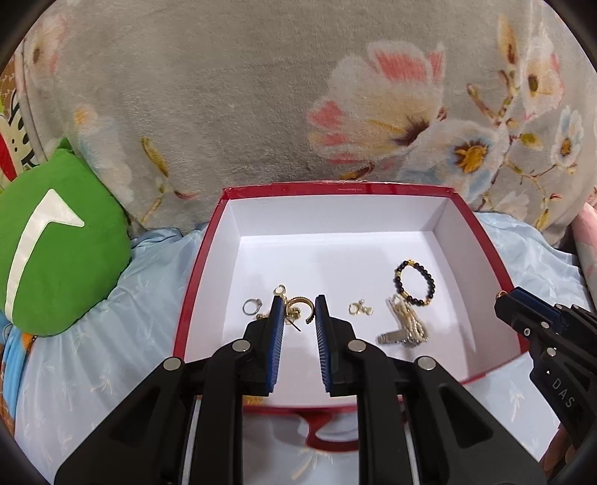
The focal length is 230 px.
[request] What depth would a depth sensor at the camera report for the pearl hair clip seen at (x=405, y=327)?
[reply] Roughly 23.0 cm.
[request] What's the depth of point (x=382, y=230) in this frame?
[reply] Roughly 34.0 cm.
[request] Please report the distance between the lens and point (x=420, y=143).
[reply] Roughly 27.1 cm.
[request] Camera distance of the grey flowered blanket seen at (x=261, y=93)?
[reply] Roughly 22.5 cm.
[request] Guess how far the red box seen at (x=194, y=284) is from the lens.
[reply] Roughly 19.5 cm.
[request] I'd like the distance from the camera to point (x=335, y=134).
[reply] Roughly 26.8 cm.
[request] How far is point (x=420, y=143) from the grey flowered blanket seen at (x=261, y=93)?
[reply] Roughly 22.3 cm.
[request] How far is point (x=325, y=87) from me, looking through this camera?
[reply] Roughly 21.8 cm.
